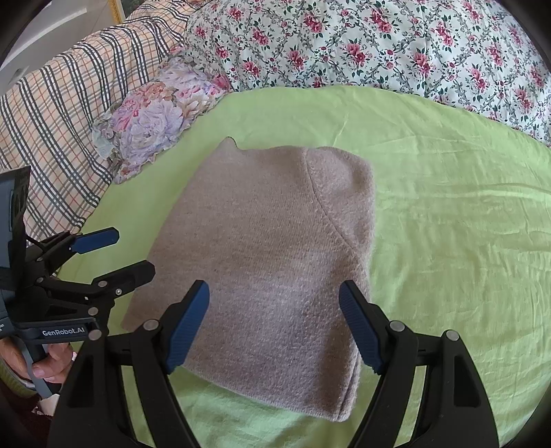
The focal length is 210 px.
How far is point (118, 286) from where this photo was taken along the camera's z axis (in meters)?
0.114

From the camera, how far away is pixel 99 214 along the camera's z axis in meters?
0.394

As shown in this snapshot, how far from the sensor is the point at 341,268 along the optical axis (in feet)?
0.506

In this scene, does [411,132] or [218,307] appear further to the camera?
[411,132]

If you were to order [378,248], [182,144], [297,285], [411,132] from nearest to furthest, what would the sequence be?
[297,285], [378,248], [411,132], [182,144]

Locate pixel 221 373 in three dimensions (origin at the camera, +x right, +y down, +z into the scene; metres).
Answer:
(-0.040, 0.112, 0.132)

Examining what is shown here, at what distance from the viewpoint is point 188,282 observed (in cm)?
17.3

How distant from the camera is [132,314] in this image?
178 millimetres

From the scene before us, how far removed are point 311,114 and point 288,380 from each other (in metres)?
0.426

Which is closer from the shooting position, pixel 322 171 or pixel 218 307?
pixel 218 307

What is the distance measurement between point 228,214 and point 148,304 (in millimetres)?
124

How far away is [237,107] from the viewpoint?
1.584 feet

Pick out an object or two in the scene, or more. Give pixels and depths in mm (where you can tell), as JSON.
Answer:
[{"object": "plaid blanket", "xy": [55, 121]}, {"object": "green sheet", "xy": [448, 224], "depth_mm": 197}]

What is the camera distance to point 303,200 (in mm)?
206

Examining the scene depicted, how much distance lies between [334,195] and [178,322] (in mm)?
180

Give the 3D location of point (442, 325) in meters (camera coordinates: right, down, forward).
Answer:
(0.149, 0.086, 0.129)

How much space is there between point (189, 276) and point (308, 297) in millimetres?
104

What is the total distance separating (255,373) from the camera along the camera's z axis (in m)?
0.129
